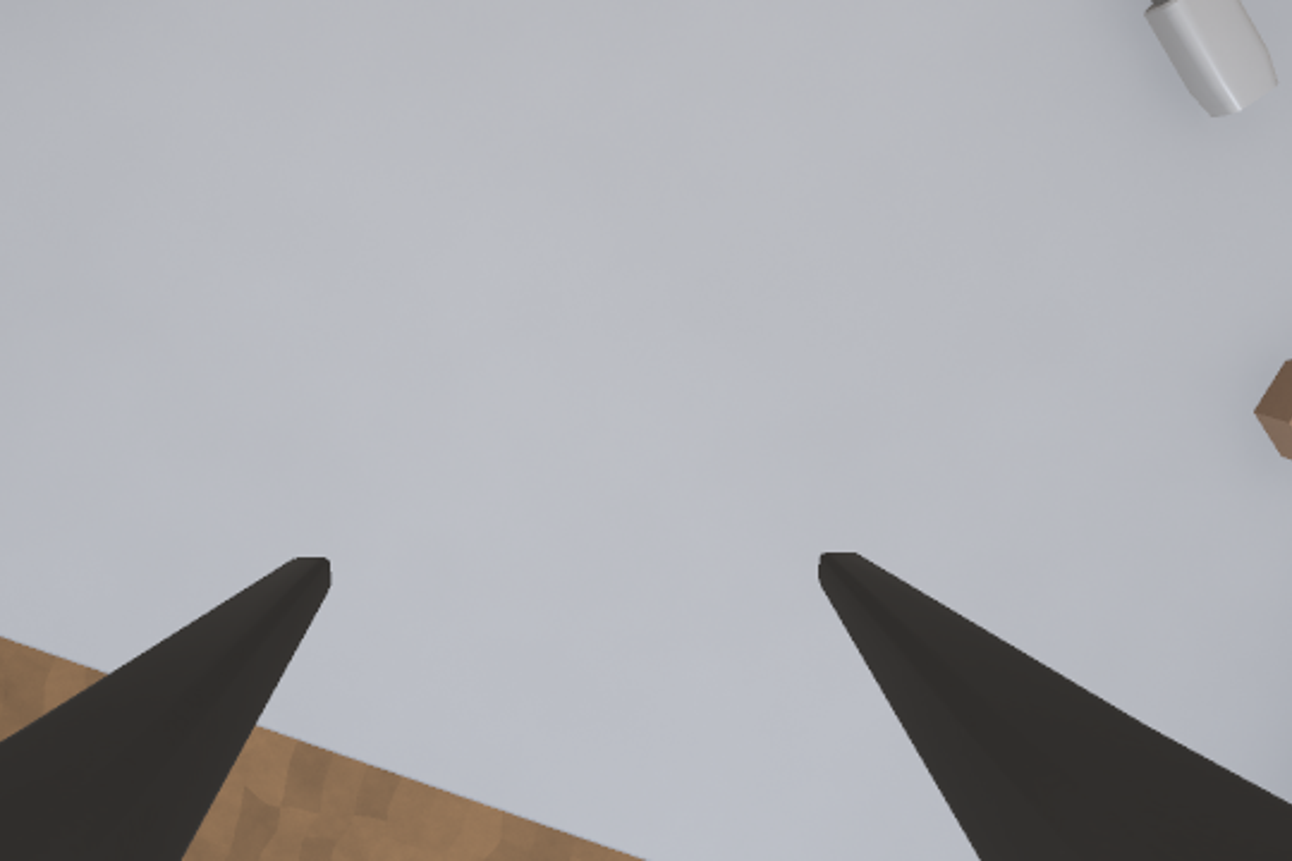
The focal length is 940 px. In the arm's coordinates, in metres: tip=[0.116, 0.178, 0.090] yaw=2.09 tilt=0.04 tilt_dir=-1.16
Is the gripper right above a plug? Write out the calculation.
Plug: at (1214, 51)
Where the gripper would land: (580, 500)
Gap right in the picture ~ 0.109 m
Gap up in the picture ~ 0.083 m
Picture right, in the arm's axes = (cos(yaw), sin(yaw)) = (cos(2.09), sin(2.09)) = (-0.496, 0.868)
Picture up, in the arm's axes = (-sin(yaw), cos(yaw)) = (-0.868, -0.496)
Move = gap right * picture right + gap up * picture up = 0.109 * (-0.496, 0.868) + 0.083 * (-0.868, -0.496) = (-0.126, 0.053) m
Goal = tip + move = (0.116, 0.178) + (-0.126, 0.053) = (-0.010, 0.231) m
Distance to move = sqrt((-0.126)**2 + 0.053**2) = 0.137 m
Lined up (within 0.02 m)? 0.137 >= 0.02, so no
